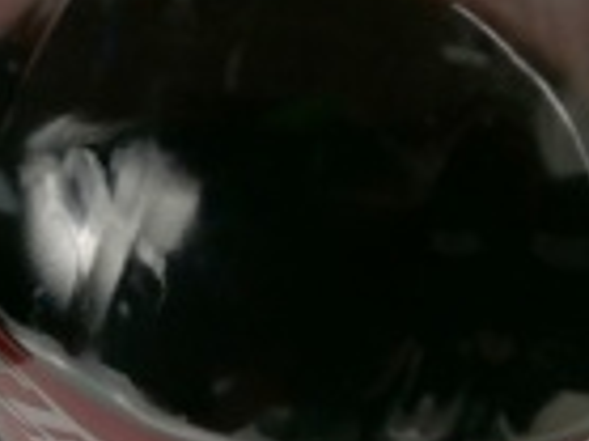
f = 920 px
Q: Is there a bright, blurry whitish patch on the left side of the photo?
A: Yes, there is a bright, blurry whitish patch on the left.
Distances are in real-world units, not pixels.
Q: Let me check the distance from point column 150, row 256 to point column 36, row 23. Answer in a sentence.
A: The distance is about 1.9 centimetres.
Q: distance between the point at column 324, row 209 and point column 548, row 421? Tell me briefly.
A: Roughly 2.4 centimetres in a straight line.
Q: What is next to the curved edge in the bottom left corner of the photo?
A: A reddish surface with pale lines
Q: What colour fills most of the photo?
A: Most of the photo is black.
